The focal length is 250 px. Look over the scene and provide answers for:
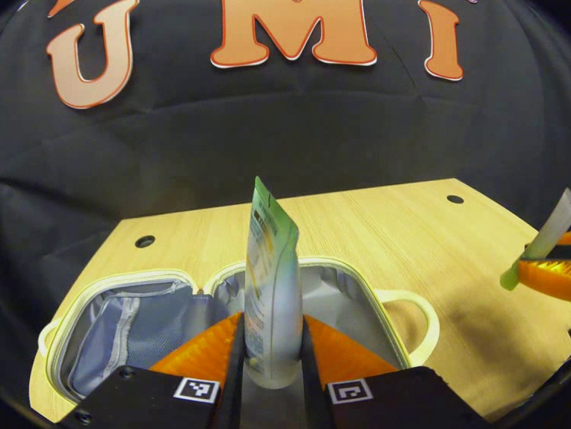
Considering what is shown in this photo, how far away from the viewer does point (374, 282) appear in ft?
1.347

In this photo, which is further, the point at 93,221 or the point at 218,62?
the point at 93,221

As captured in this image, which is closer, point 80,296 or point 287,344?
point 287,344

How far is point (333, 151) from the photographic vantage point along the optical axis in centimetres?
60.8

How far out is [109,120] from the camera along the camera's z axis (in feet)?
1.491

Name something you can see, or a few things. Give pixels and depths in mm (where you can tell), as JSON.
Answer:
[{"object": "green-topped tube", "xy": [271, 291], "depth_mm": 105}, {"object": "zipped mesh pocket", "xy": [132, 321]}, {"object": "pale tube", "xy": [549, 234]}]

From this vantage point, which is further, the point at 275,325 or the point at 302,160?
the point at 302,160

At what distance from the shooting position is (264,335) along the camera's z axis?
10.4 cm

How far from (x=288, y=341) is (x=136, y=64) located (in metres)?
0.630

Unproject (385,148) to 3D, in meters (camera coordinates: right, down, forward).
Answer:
(0.281, -0.206, 0.621)

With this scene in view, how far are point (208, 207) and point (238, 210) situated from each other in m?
0.087

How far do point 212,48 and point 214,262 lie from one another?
1.734 ft

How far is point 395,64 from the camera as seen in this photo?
463mm

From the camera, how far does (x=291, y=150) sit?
0.595 meters

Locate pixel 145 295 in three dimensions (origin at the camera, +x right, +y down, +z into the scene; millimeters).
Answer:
(-232, 156, 340)

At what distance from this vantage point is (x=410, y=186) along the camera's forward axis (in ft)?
2.386

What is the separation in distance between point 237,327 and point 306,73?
557 millimetres

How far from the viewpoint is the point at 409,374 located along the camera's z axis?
0.209 ft
